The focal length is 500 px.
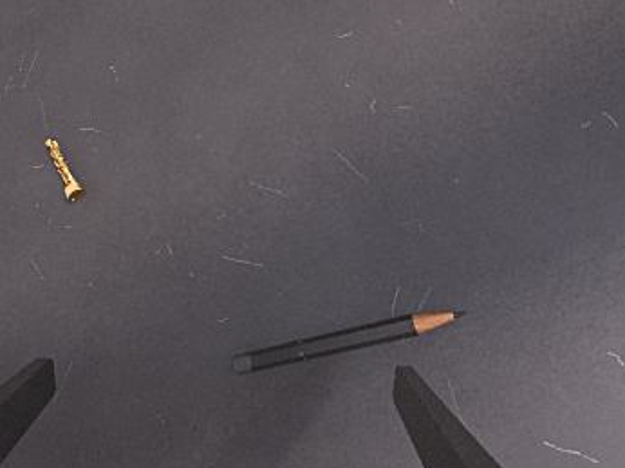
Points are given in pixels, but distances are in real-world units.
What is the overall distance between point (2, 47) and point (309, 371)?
25.4 cm

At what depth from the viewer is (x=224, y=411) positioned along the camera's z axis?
0.200m

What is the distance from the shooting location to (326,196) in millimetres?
199

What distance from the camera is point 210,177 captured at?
8.56 inches

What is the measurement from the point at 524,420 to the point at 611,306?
0.045m

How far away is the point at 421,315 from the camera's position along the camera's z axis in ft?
0.576

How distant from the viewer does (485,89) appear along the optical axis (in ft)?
0.608

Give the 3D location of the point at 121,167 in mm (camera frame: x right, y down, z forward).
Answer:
(-93, -33, 235)

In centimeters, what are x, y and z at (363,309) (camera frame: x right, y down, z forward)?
(1.9, 2.8, 18.8)

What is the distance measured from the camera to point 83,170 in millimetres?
243

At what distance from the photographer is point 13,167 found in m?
0.260

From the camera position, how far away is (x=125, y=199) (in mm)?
232

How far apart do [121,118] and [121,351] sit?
11.3 cm
